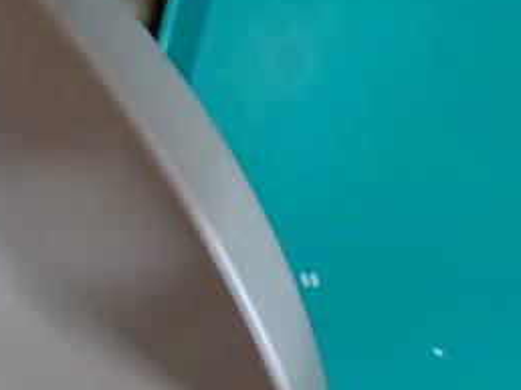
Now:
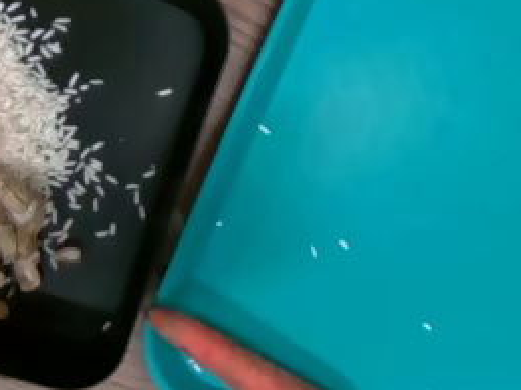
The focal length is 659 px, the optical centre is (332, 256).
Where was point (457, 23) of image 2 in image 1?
out of view
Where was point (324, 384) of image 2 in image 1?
out of view
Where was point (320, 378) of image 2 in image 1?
out of view
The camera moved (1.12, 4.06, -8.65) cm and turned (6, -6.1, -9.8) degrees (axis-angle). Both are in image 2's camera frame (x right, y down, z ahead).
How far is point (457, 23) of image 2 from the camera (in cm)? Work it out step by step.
In image 1: out of view, so can't triangulate
Depth: about 31.8 cm
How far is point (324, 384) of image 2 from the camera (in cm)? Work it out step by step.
In image 1: out of view, so can't triangulate
Depth: about 35.2 cm
